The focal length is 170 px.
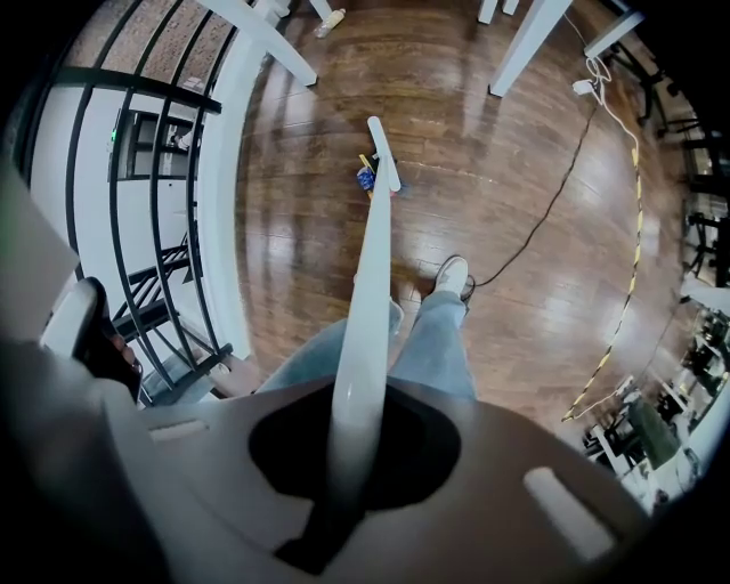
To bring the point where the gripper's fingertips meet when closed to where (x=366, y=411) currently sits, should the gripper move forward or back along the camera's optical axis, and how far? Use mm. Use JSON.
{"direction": "back", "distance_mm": 33}

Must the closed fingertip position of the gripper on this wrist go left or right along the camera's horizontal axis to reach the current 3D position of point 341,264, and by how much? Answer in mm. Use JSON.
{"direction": "left", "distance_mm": 75}

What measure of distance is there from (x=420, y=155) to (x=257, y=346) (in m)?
1.39

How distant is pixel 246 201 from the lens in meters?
0.71

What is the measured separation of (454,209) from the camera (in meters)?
0.53

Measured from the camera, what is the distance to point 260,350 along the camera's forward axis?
42.20 inches

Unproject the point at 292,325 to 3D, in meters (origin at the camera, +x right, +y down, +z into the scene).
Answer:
(-0.377, 0.207, 0.895)

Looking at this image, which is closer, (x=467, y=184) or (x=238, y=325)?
(x=467, y=184)

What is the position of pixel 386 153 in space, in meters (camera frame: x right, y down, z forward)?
(0.069, -0.376, 0.407)

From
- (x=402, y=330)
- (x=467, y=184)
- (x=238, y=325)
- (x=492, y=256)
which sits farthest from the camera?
(x=238, y=325)

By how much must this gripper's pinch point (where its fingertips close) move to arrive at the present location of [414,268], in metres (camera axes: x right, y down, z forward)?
(0.209, -0.126, 0.529)

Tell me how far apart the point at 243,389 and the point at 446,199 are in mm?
2253

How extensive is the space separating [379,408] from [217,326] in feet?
4.49

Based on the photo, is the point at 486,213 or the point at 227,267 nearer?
the point at 486,213

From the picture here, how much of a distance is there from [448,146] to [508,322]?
729 millimetres

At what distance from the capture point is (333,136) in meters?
0.53

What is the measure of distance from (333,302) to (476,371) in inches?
30.79

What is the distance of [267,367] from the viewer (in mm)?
1125

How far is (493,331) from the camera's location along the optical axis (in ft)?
2.07

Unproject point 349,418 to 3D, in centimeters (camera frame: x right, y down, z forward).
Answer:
(-0.6, 6.3, 7.1)

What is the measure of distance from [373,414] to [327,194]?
2.315ft

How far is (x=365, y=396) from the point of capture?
0.254 ft

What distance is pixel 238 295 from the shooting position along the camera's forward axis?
0.94 metres

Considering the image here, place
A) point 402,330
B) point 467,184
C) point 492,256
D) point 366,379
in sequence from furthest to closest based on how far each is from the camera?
point 402,330, point 492,256, point 467,184, point 366,379

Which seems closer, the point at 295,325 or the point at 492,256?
the point at 492,256

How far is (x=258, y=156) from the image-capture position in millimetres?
623

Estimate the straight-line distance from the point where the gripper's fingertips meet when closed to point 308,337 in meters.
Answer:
0.86
